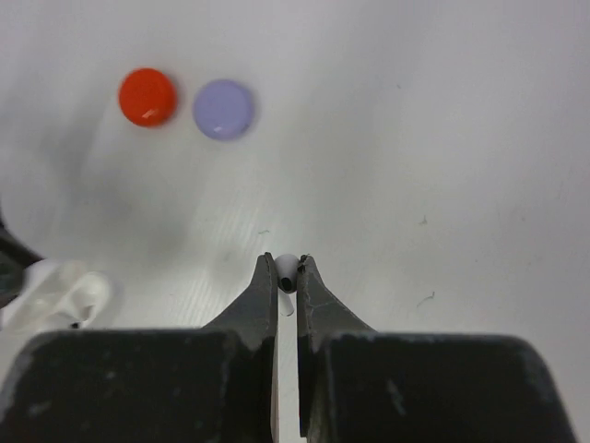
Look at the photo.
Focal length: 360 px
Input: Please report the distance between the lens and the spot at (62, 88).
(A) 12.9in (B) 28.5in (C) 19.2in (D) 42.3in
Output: (A)
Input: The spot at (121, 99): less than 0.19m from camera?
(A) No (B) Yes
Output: (A)
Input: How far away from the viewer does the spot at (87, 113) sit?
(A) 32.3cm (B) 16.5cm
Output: (A)
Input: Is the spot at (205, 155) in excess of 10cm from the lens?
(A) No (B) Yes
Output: (B)
